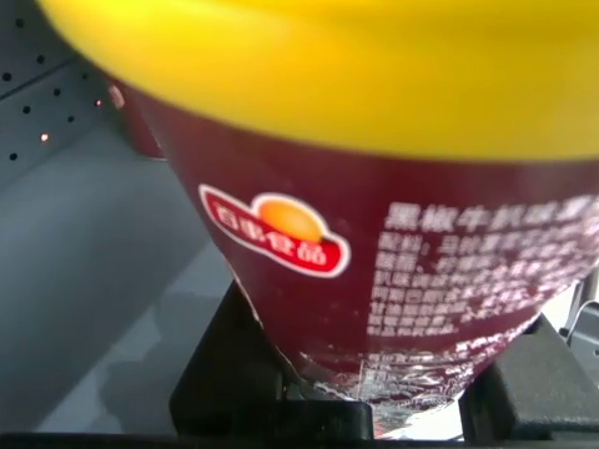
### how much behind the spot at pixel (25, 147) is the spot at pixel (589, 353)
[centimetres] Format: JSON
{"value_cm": 6.7}

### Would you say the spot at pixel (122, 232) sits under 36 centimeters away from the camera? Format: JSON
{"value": true}

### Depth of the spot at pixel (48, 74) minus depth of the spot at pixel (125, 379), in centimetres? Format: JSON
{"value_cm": 8.5}

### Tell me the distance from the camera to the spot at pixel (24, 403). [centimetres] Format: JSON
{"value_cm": 20.8}

